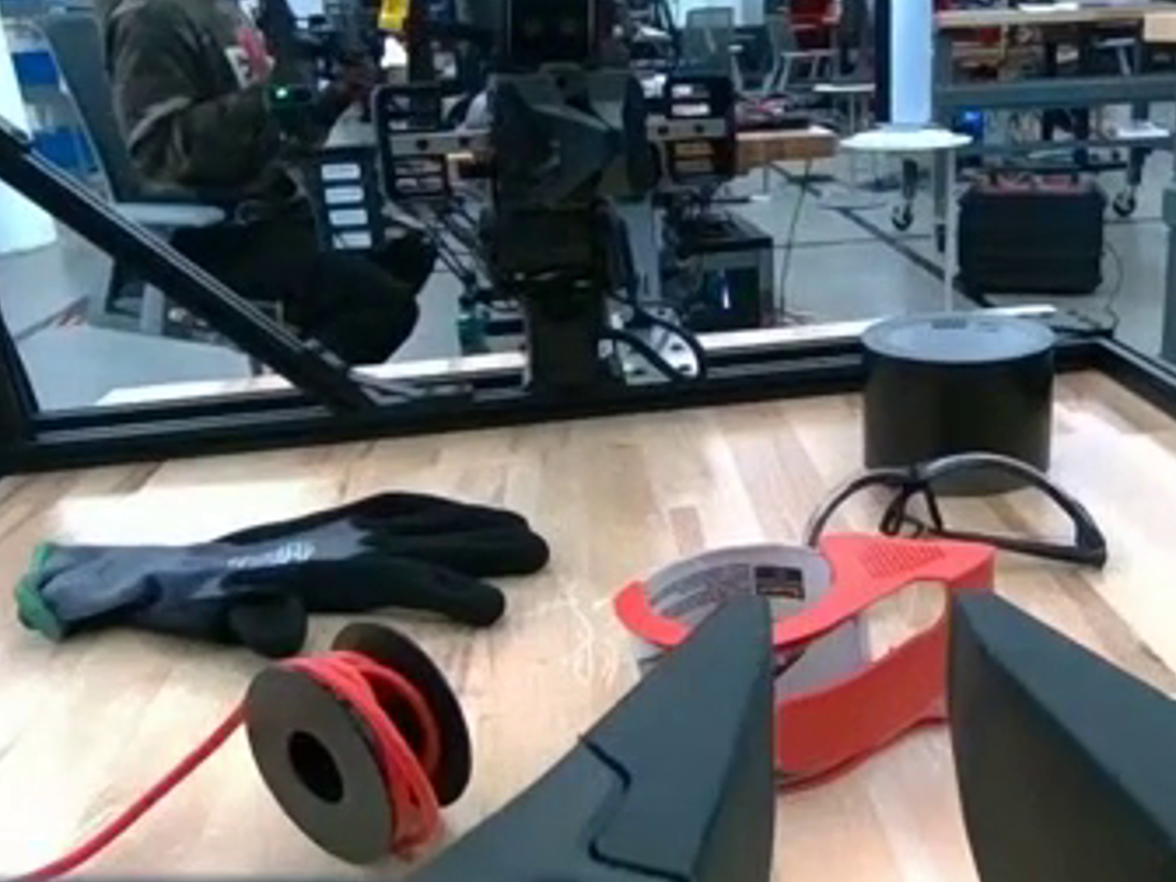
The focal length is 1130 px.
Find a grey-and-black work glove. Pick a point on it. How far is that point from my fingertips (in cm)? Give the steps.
Where the fingertips would meet: at (861, 643), depth: about 10.9 cm
Grey-and-black work glove: at (393, 551), depth: about 52.8 cm
Forward = object depth - fingertip depth = 52.8 - 10.9 = 41.9 cm
Right of the fingertips: about -17.8 cm
Down from the fingertips: about 2.8 cm
Straight-line distance = sqrt(forward^2 + right^2 + down^2) = sqrt(41.9^2 + (-17.8)^2 + 2.8^2) = 45.6 cm
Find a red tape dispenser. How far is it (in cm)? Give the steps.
Pixel: (862, 701)
Opposite edges: (798, 546), (831, 775)
Apparent size = sqrt((831 - 798)^2 + (775 - 546)^2) = 231 px
Actual size: about 8.4 cm
Distance from the camera = focal length * actual size / apparent size = 1130 * 8.4 / 231 = 41.1 cm
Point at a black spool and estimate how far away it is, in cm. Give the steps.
Pixel: (953, 362)
Opposite edges: (866, 392), (1051, 392)
Apparent size = 1051 - 866 = 185 px
Actual size: about 9.8 cm
Distance from the camera = focal length * actual size / apparent size = 1130 * 9.8 / 185 = 59.9 cm
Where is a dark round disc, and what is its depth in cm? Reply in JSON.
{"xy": [372, 638], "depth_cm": 35.7}
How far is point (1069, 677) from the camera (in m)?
0.086
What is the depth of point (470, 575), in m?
0.533
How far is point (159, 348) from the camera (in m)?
2.874
